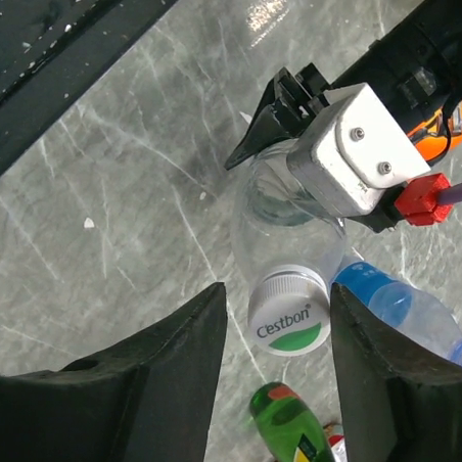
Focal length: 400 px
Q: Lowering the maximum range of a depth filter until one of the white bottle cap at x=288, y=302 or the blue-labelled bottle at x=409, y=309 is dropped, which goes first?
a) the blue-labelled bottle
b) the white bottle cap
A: a
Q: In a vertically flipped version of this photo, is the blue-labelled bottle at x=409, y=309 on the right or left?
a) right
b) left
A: a
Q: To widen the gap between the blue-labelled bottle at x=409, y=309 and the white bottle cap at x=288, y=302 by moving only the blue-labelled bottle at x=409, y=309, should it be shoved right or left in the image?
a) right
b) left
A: a
